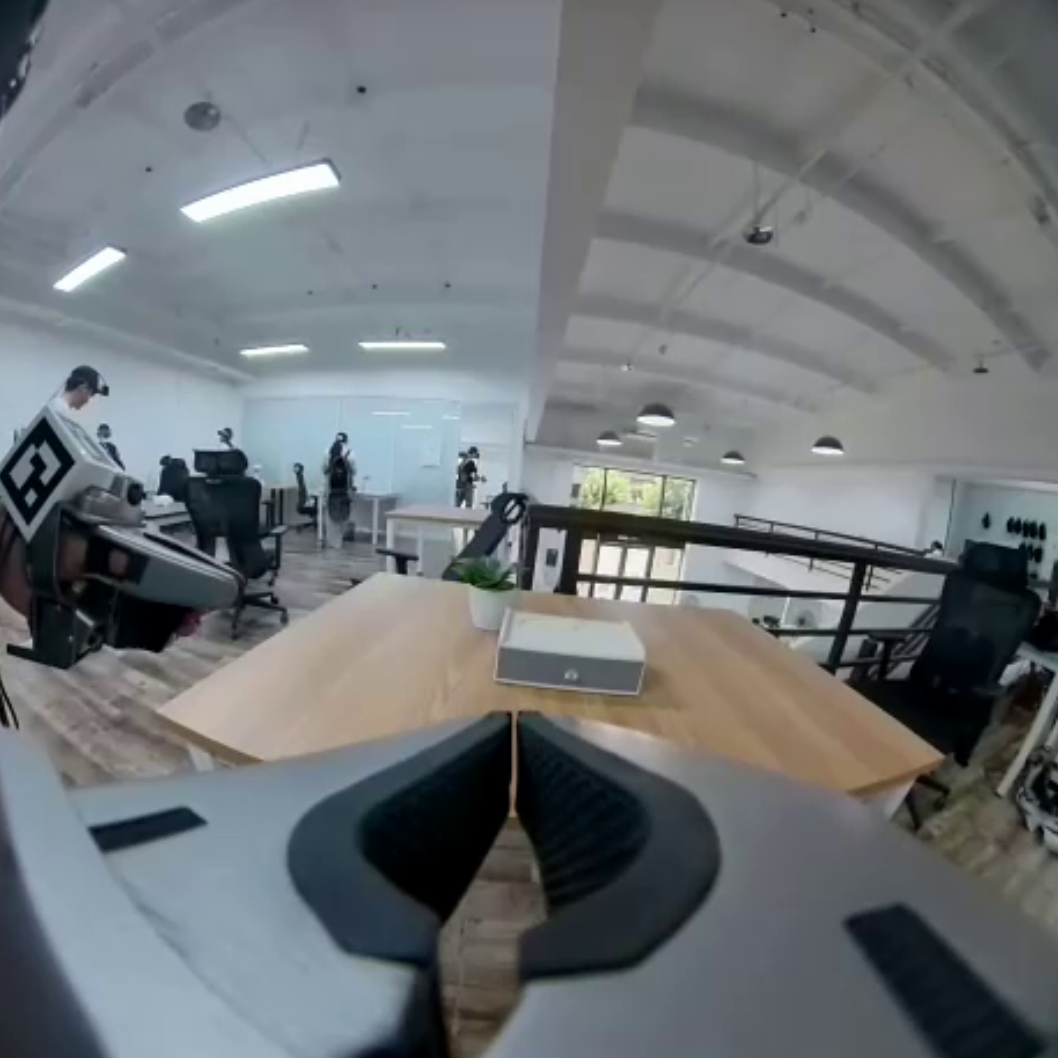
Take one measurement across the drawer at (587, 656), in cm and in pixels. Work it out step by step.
Actual span ≈ 24.2 cm
Opposite edges: (499, 645), (644, 663)
Span in pixels = √((644 - 499)² + (663 - 645)²) = 146 px
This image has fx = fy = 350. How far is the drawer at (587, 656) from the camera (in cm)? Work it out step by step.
Depth = focal length × actual span / span in pixels = 350 × 24.2 / 146 = 58.0 cm
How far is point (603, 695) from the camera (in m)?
0.55
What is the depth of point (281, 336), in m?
4.69
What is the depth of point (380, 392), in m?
5.12
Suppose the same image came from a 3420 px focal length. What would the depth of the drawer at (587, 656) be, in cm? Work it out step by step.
Depth = focal length × actual span / span in pixels = 3420 × 24.2 / 146 = 566.9 cm
